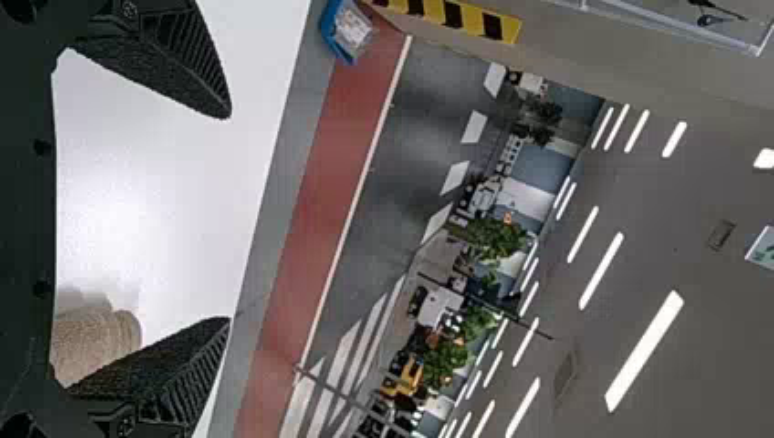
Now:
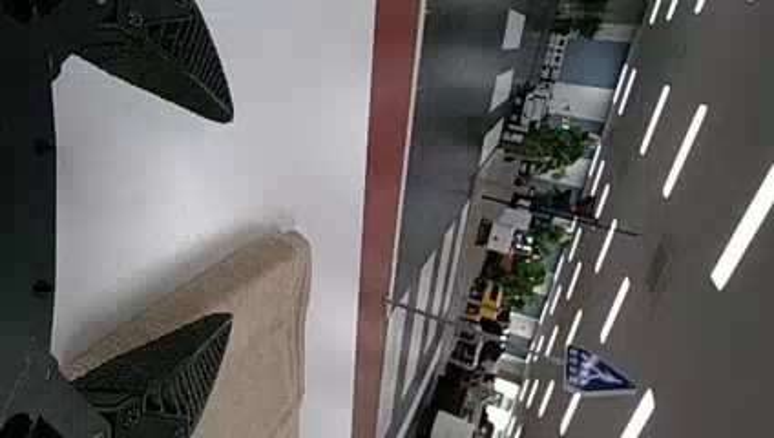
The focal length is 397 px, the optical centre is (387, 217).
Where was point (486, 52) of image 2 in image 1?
[447, 138]
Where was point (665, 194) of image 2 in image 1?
[580, 306]
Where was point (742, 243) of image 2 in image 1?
[633, 370]
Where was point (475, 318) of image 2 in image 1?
[390, 392]
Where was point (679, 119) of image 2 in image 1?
[601, 241]
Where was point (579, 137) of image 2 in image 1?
[518, 234]
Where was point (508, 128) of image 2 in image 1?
[456, 212]
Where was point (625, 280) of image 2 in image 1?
[536, 380]
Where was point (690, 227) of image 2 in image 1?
[596, 343]
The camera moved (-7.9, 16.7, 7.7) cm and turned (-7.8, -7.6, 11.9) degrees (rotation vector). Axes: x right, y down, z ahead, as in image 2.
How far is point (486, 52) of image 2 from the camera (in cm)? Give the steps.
Match in image 1: (447, 138)
Lens distortion: small
Corrected for the turn = (447, 138) rotated by (7.8, 7.6, -11.9) degrees = (481, 60)
Disparity in y = 60 - 52 = 8 px, too small to triangulate
Depth by eye ≈ 491.7 cm
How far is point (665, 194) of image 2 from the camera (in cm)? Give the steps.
Match in image 1: (580, 306)
Lens distortion: small
Corrected for the turn = (580, 306) rotated by (7.8, 7.6, -11.9) degrees = (656, 206)
Disparity in y = 206 - 194 = 12 px
Pixels from centre = 206 - 217 = -11 px
Depth = (focal length × move down - pixels from centre × move ahead) / disparity = (397 × 16.7 - (-11) × 7.7) / 12 = (6629.9 - (-84.7)) / 12 = 6714.6 / 12 = 559.6 cm
